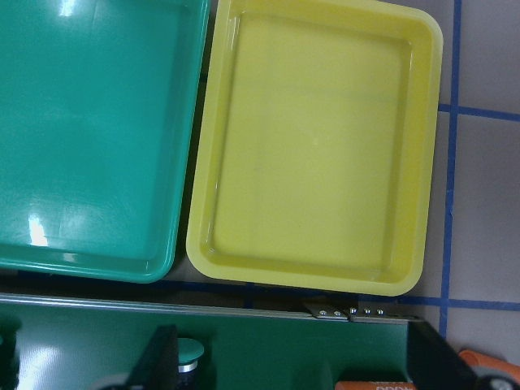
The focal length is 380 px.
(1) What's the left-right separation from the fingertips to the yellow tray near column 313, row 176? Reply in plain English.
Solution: Something like 4.7 centimeters to the right.
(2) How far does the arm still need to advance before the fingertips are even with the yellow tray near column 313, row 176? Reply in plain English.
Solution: 28.9 centimeters along the approach axis.
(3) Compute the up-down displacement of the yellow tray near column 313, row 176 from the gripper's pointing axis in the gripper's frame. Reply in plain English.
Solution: Moving 4.8 centimeters up aligns it.
